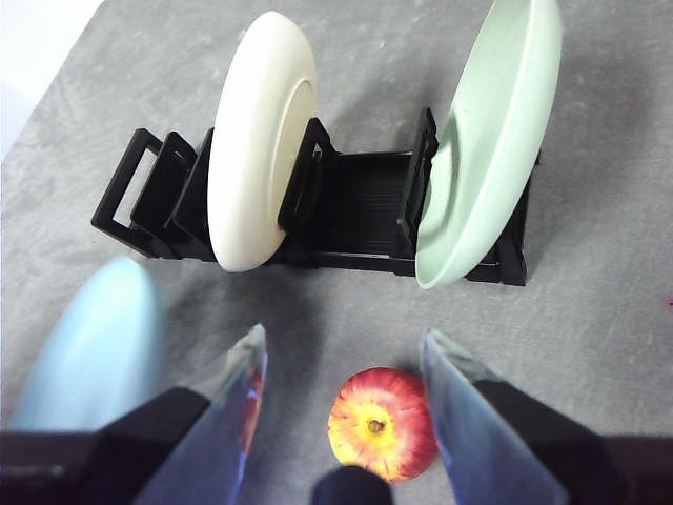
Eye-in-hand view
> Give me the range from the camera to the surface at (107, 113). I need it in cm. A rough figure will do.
71
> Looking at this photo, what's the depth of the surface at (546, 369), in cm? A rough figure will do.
32
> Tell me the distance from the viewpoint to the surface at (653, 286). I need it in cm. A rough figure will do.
31
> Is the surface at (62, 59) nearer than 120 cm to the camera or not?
Yes
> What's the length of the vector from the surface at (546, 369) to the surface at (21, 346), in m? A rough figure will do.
0.57
